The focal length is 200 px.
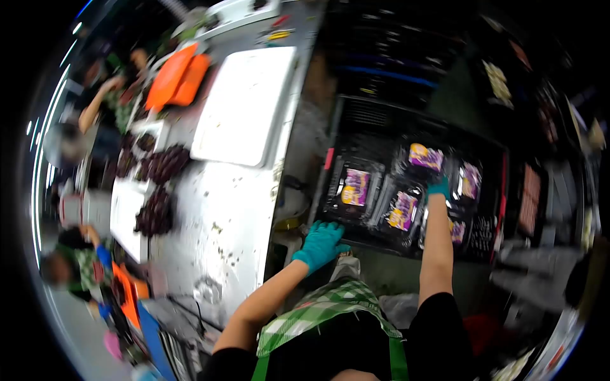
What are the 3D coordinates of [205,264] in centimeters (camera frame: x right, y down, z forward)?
(-38.1, 23.2, 55.0)

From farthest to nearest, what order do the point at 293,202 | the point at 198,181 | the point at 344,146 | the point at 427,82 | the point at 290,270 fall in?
the point at 427,82, the point at 293,202, the point at 344,146, the point at 198,181, the point at 290,270

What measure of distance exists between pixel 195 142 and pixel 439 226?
2.484ft

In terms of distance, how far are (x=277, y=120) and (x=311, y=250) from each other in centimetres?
38.7

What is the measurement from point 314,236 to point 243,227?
0.218 metres

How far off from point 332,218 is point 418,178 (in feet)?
1.047

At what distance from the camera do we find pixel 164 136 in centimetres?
65.2

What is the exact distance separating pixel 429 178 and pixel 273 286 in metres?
0.570

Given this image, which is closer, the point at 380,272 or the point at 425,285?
the point at 425,285

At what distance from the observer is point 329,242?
43.4cm

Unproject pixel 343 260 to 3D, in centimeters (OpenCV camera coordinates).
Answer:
(16.4, 41.5, 119.6)

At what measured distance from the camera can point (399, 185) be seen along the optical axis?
665mm

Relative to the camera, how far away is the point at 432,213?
15.94 inches

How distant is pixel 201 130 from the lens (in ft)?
1.844

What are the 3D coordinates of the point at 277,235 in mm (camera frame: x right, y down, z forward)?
(-236, 231, 1097)

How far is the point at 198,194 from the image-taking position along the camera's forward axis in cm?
58.1

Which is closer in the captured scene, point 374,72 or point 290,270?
point 290,270

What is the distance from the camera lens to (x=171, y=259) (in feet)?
1.929

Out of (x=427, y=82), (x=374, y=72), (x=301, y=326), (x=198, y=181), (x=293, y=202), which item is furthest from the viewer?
(x=374, y=72)

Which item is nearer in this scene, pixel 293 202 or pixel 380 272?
pixel 293 202

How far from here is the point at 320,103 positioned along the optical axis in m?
1.037

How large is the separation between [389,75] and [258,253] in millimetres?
1534

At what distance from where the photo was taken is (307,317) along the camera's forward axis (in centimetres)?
22.2
